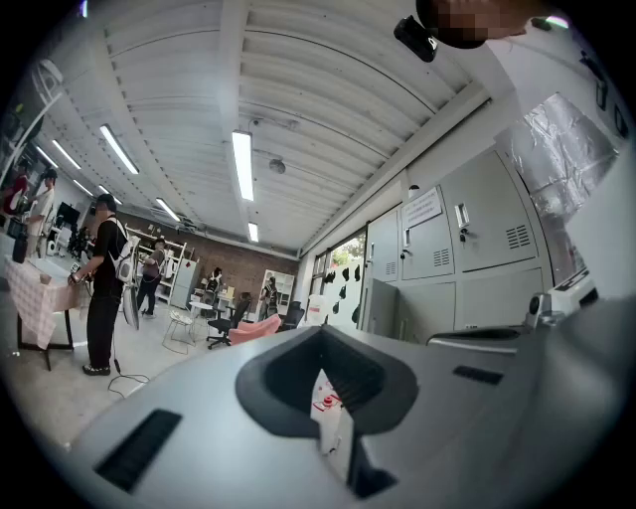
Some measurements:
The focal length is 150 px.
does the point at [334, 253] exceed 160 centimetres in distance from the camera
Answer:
Yes.
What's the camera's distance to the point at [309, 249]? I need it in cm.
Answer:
449.8 centimetres.
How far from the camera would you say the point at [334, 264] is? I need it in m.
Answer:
3.521 metres.
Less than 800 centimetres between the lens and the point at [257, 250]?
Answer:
Yes.
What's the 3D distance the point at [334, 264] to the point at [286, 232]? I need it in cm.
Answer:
171.2 centimetres.
